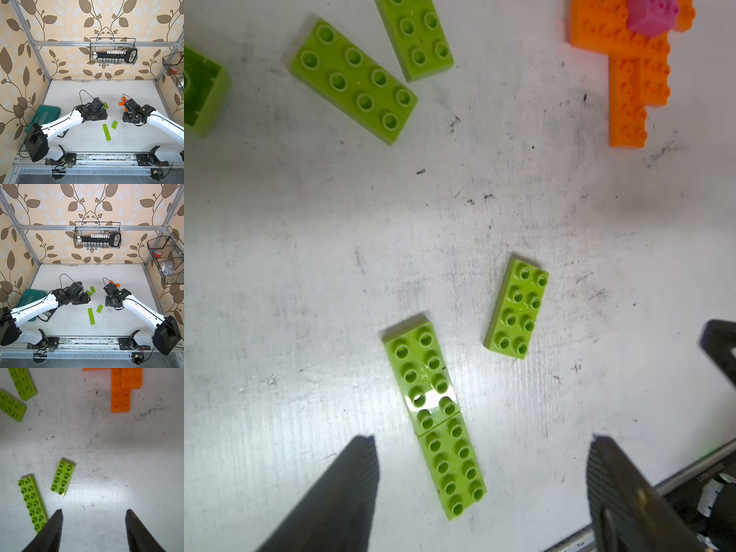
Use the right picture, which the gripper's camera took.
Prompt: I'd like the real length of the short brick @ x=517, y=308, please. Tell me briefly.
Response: It's 6.2 cm long.

